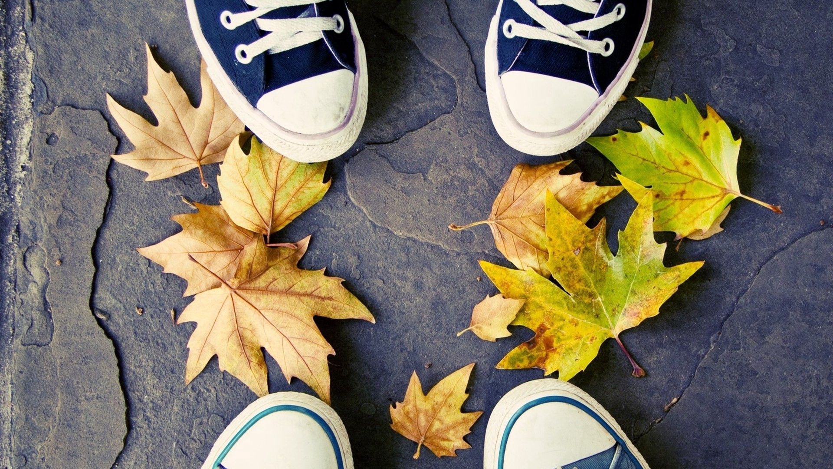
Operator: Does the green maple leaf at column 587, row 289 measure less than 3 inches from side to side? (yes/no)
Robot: No
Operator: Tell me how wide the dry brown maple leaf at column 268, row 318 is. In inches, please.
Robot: Approximately 5.1 inches
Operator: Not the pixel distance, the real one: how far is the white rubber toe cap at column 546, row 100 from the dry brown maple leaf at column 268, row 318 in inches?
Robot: Approximately 10.1 inches
